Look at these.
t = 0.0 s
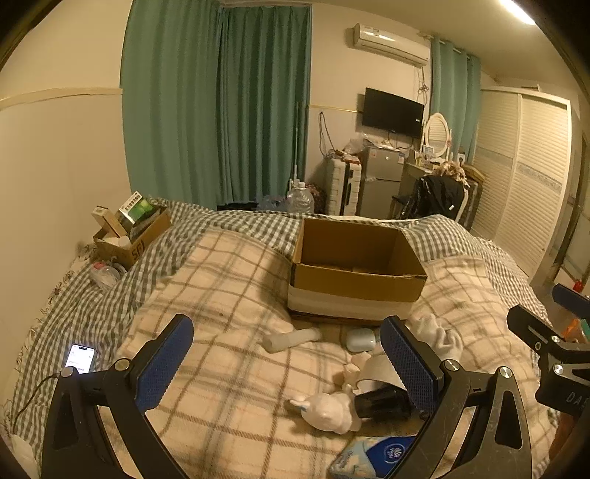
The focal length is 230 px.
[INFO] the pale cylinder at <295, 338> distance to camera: 300 millimeters.
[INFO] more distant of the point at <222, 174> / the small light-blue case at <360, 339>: The point at <222, 174>.
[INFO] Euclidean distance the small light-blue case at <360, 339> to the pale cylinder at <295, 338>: 117 millimeters.
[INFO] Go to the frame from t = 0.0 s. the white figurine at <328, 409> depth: 172 millimeters.
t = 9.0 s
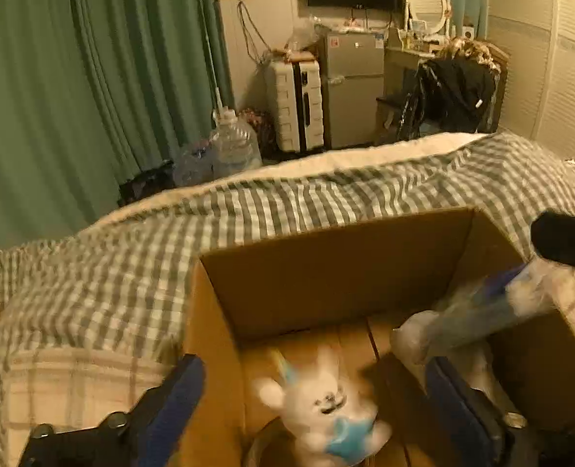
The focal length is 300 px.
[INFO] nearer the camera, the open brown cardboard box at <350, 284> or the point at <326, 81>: The open brown cardboard box at <350, 284>.
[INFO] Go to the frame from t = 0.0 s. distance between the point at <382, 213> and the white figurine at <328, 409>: 2236 millimeters.
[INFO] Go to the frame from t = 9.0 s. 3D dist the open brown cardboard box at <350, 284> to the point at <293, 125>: 1688 millimeters.
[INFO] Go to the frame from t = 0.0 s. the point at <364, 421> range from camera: 189 millimeters.
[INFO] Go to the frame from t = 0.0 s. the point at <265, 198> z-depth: 2219 millimeters.
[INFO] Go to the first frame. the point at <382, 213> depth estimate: 2129 millimeters.
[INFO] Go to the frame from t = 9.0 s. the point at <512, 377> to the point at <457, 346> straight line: 63 millimeters.
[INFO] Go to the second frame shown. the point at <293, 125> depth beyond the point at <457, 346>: 1601 millimeters.
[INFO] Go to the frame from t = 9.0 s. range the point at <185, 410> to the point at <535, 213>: 361 millimeters.
